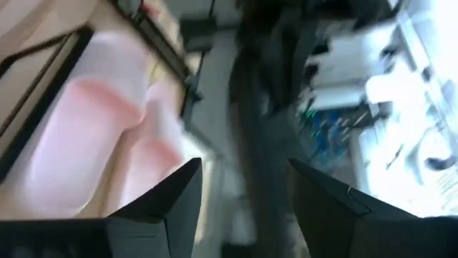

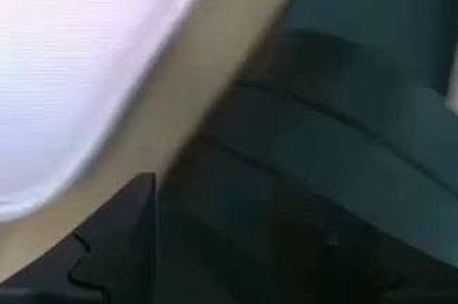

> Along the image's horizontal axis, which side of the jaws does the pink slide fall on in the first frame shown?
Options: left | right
left
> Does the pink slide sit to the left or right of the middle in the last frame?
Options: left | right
left
